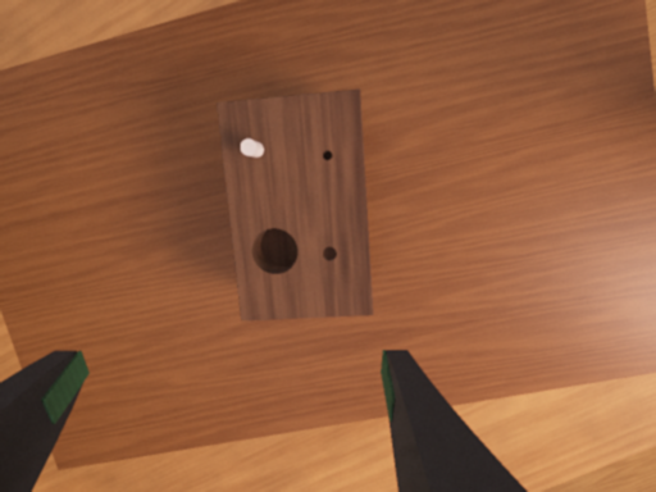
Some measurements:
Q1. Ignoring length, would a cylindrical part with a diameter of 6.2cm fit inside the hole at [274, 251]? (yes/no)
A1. No

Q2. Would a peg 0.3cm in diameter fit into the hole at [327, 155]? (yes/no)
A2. Yes

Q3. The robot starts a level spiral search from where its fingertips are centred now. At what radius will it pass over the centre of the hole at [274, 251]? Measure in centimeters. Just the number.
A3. 2.0

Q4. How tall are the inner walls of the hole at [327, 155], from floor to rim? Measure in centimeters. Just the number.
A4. 0.7

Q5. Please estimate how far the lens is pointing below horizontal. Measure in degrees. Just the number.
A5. 80

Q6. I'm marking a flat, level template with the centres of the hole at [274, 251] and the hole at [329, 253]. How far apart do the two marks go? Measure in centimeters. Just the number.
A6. 3.8

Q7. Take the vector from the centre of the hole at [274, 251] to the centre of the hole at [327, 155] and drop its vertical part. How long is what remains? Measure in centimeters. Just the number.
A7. 7.4

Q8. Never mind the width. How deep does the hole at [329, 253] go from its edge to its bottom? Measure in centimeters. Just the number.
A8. 0.6

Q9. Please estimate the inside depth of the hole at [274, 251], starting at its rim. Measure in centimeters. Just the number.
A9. 2.5

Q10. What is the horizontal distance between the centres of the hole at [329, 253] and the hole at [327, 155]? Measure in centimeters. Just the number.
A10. 6.6

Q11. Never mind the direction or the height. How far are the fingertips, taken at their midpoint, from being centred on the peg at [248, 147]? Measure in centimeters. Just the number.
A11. 8.3

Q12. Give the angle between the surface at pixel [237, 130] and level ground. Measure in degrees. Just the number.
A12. 0

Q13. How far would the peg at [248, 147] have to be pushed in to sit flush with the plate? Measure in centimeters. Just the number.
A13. 1.9

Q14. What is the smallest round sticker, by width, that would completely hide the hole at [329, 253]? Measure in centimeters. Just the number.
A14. 1.0

